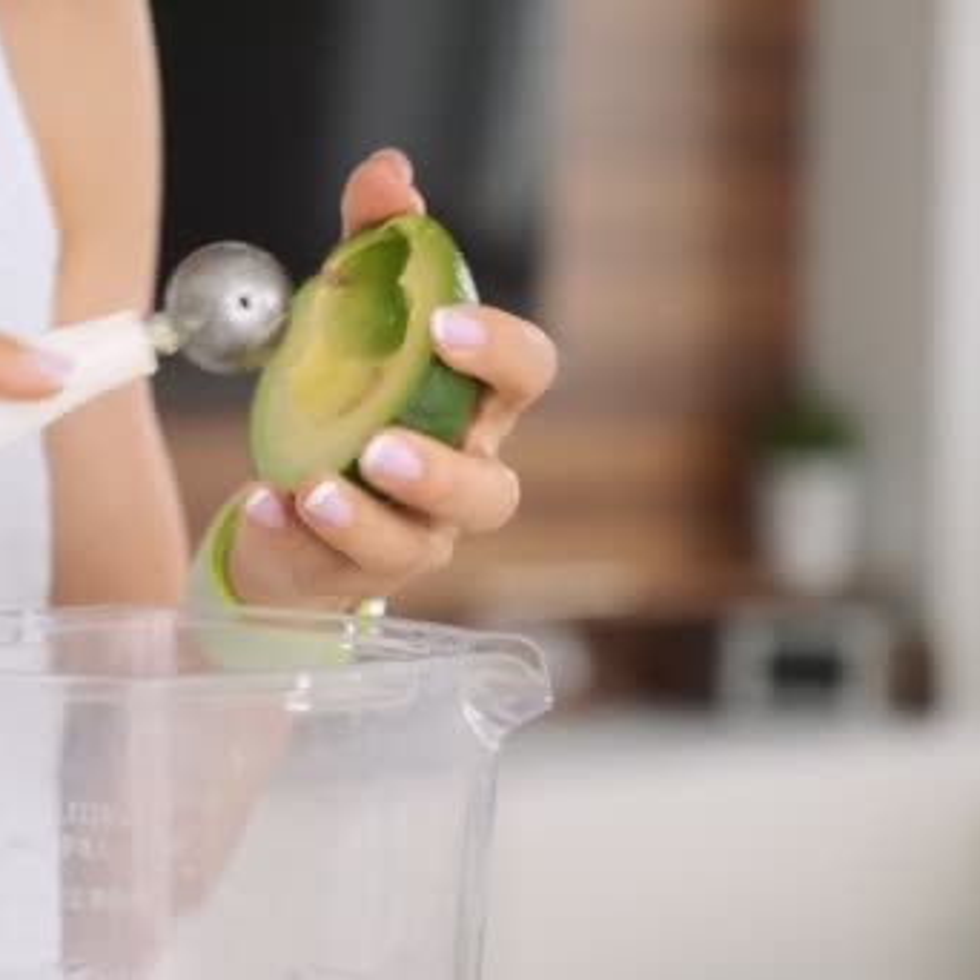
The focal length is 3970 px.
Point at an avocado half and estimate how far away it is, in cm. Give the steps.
Pixel: (362, 353)
Opposite edges: (279, 485), (442, 227)
Size in the image = sqrt((442 - 279)**2 + (485 - 227)**2) = 305 px
True size ~ 9.0 cm
Depth = focal length * true size / size in the image = 3970 * 9.0 / 305 = 117.1 cm
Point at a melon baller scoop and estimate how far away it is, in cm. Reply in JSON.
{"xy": [107, 356], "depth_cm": 107.1}
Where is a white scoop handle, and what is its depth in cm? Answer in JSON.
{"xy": [1, 419], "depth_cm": 104.3}
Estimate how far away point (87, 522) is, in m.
1.464
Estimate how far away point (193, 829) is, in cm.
103.9
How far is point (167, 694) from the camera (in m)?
1.025
